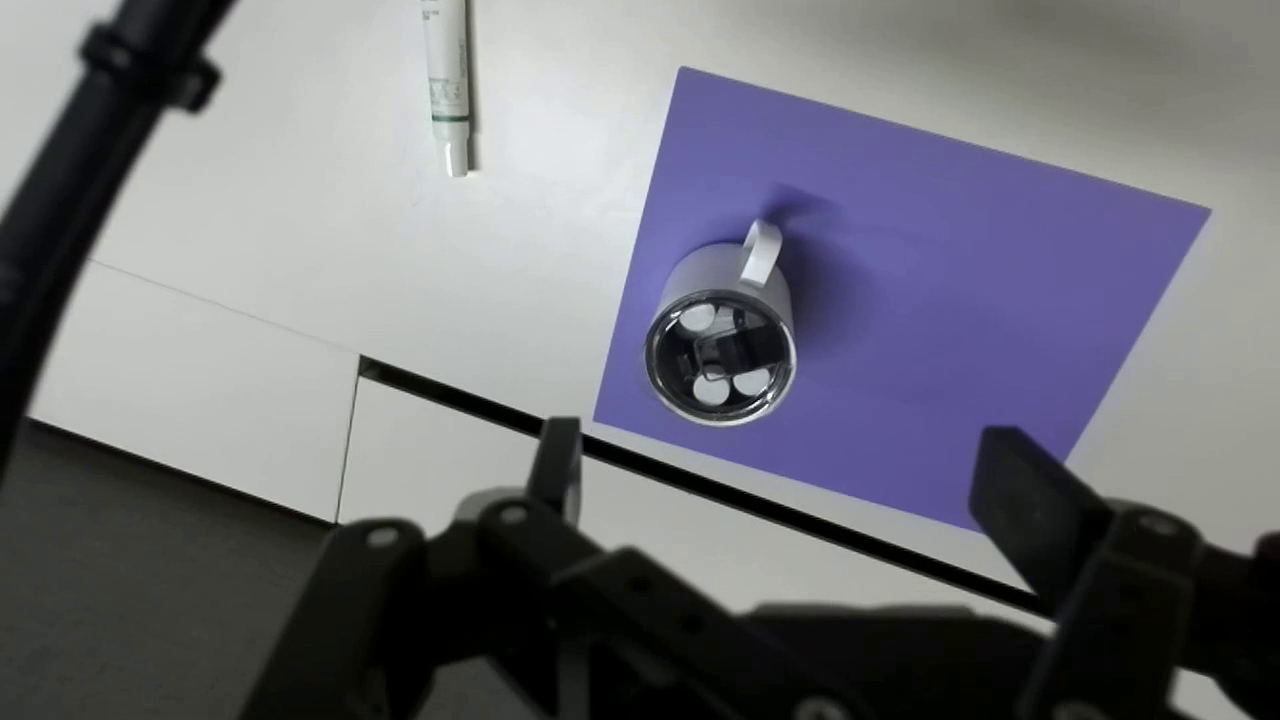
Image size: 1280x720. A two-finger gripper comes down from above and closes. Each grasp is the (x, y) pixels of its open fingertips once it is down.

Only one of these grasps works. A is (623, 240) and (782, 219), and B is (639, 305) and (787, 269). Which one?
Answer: B

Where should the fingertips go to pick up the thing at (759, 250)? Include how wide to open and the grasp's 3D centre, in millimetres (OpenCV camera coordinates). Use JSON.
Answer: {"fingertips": [[644, 311], [798, 302]], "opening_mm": 90, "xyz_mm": [45, -33, 428]}

